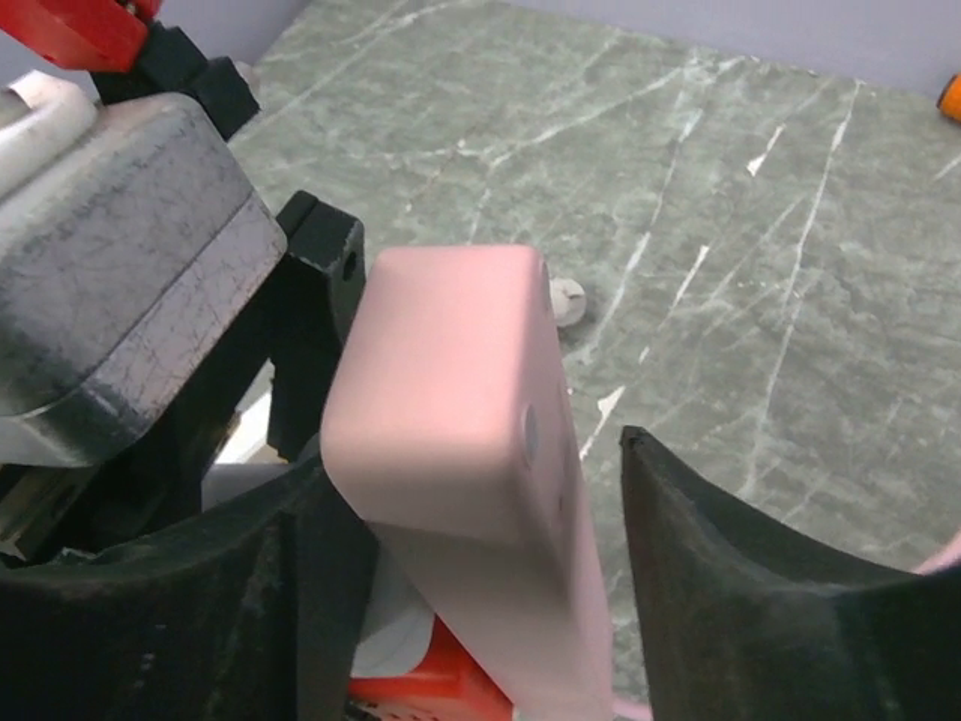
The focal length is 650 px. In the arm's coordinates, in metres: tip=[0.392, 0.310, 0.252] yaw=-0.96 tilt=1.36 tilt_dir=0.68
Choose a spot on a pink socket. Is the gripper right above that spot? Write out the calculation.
Pink socket: at (457, 421)
Spot straight below the gripper: (503, 439)
Error right in the image ≈ 0.013 m (as if seen from straight overhead; perspective puts the point's pixel left of the landing spot)
Error up in the image ≈ -0.019 m (as if seen from straight overhead; perspective puts the point's pixel above the landing spot)
Image right, in the arm's axes = (cos(yaw), sin(yaw)) = (cos(-0.96), sin(-0.96)) = (0.574, -0.819)
Image up, in the arm's axes = (-sin(yaw), cos(yaw)) = (0.819, 0.574)
Move = error right * image right + error up * image up = 0.013 * (0.574, -0.819) + (-0.019) * (0.819, 0.574) = (-0.008, -0.022) m
Goal = tip + move = (0.392, 0.310) + (-0.008, -0.022) = (0.384, 0.288) m
Distance to move = sqrt((-0.008)^2 + (-0.022)^2) = 0.023 m
Lined up (within 0.02 m)? 0.023 >= 0.02, so no
